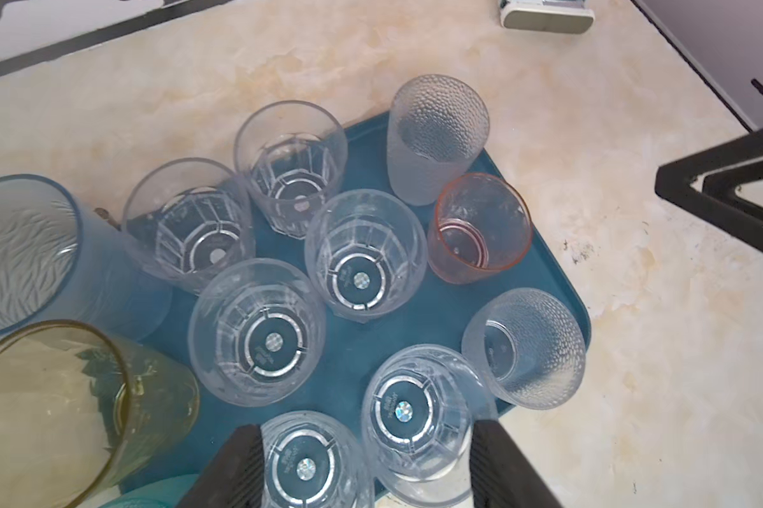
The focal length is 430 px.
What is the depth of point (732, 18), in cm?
51.5
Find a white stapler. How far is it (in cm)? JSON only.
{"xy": [548, 9], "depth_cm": 48.0}
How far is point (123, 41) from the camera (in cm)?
44.6
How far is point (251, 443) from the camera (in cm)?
9.2
